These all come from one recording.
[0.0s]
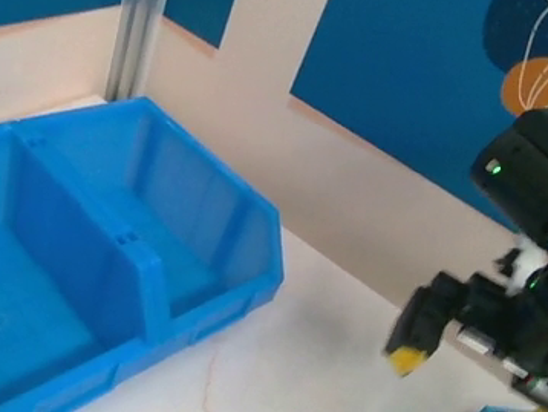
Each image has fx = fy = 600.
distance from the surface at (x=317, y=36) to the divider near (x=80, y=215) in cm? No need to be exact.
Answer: 35
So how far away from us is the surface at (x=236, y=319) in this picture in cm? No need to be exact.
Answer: 55
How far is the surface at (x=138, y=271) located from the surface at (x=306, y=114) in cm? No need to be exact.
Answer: 35
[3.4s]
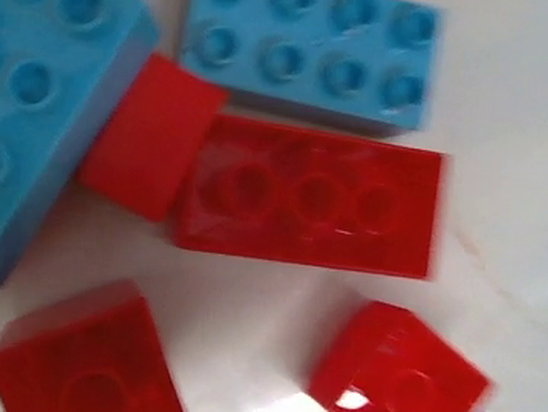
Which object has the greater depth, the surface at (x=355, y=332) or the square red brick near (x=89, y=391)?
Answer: surface at (x=355, y=332)
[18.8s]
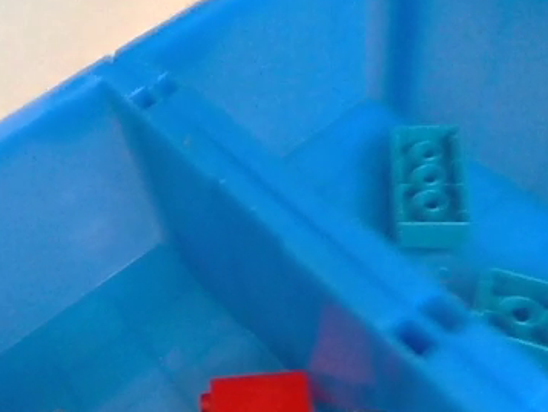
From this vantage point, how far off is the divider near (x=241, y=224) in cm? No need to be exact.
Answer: 21
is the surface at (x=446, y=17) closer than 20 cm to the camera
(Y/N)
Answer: N
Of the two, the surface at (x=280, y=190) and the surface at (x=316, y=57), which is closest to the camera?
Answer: surface at (x=280, y=190)
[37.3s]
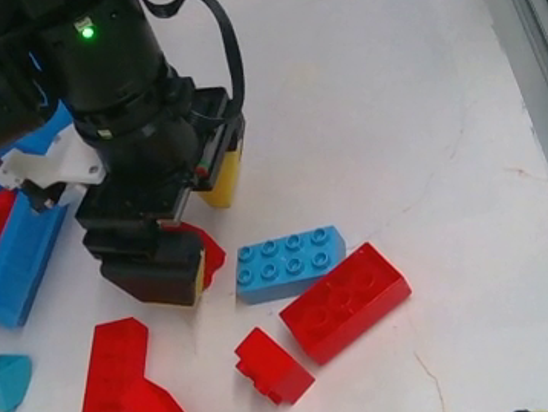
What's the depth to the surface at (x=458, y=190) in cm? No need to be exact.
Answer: 36
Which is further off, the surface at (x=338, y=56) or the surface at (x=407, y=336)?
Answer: surface at (x=338, y=56)
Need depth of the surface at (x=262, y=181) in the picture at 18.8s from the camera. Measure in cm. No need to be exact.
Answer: 20
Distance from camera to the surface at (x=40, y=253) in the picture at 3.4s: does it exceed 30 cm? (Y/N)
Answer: N
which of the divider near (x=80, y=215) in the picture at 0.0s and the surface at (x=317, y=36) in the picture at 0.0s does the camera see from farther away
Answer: surface at (x=317, y=36) in the picture at 0.0s
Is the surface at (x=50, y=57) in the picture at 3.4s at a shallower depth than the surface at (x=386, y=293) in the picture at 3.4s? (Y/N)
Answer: Y
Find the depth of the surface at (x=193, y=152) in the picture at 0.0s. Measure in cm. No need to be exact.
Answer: 60
